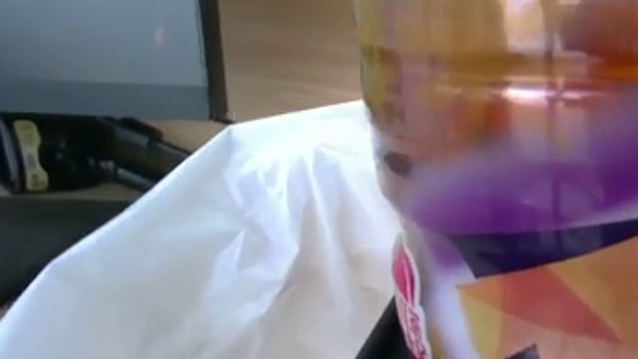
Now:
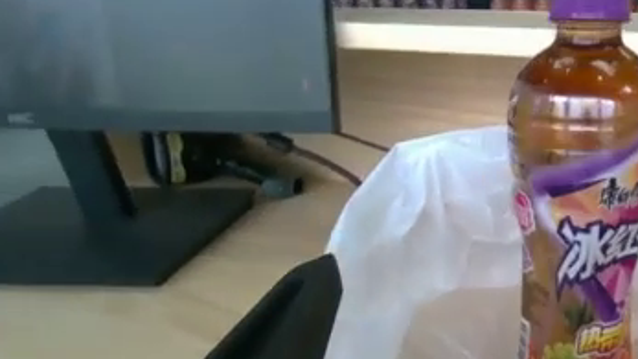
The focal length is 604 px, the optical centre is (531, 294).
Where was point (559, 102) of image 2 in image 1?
out of view
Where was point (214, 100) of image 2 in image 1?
[17, 61]
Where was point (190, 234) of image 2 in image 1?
[6, 271]
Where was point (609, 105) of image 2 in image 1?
out of view
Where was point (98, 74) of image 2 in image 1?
out of view
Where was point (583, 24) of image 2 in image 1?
out of view
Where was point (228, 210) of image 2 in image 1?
[82, 234]
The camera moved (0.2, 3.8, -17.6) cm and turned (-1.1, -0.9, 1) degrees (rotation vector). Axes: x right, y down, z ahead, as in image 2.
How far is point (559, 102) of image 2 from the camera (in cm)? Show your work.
Same point in image 1: out of view, so can't triangulate
Estimated depth ≈ 23.4 cm
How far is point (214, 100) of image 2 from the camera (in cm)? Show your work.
Same point in image 1: (17, 61)
Lens distortion: small
Corrected for the turn = (17, 61) rotated by (1.1, 0.9, -1) degrees = (25, 60)
Parallax in x = 25 − 214 = -189 px
Pixels from centre = 25 − 531 = -506 px
Depth = (focal length × move right − pixels from centre × move ahead) ÷ parallax = (604 × 0.2 − (-506) × (-17.6)) ÷ (-189) = (120.8 − 8905.6) ÷ (-189) = -8784.8 ÷ (-189) = 46.5 cm
